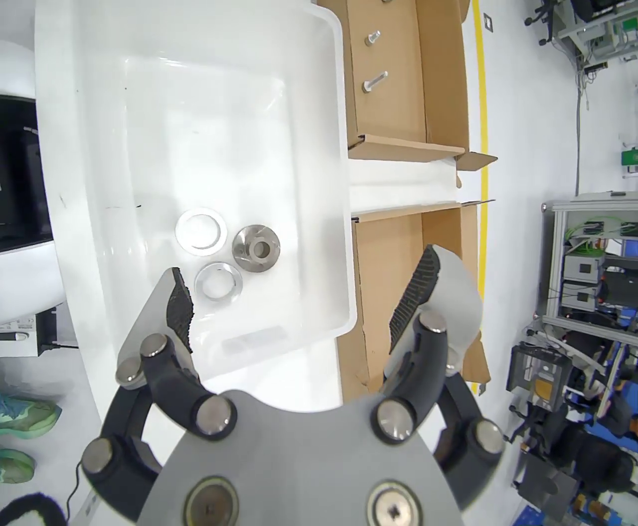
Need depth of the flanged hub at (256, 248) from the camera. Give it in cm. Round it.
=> Approx. 27 centimetres.
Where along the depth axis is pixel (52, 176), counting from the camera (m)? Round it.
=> Approx. 0.20 metres.
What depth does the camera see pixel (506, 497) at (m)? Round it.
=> Approx. 2.93 metres.
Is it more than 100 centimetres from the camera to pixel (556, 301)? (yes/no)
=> Yes.
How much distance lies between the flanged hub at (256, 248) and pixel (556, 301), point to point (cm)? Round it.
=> Approx. 308 centimetres.
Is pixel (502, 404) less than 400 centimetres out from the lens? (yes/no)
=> Yes.
